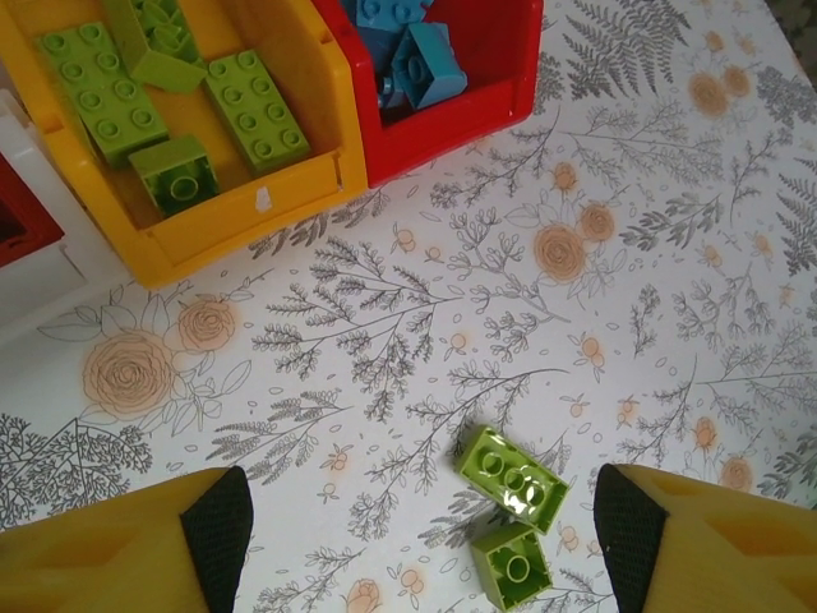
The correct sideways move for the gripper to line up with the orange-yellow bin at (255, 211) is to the left.
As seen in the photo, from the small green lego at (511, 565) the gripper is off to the left.
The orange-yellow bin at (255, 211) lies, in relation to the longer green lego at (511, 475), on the left side of it in the image.
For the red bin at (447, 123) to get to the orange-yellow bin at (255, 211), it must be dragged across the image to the left.
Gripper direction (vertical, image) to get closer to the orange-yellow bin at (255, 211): up.
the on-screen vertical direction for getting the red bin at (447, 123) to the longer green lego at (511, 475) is down
